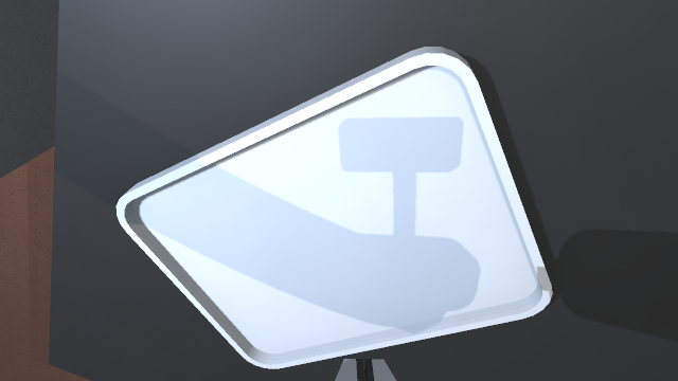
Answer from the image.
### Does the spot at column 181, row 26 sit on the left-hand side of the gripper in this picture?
yep

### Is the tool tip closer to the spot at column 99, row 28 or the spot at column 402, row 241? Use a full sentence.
Checking the spot at column 99, row 28 against the spot at column 402, row 241, the one nearer my gripper is the spot at column 402, row 241.

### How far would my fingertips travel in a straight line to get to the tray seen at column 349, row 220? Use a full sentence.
Measured from the fingertips, the tray seen at column 349, row 220 is 0.167 m away.

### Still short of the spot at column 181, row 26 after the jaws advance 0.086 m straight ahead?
yep

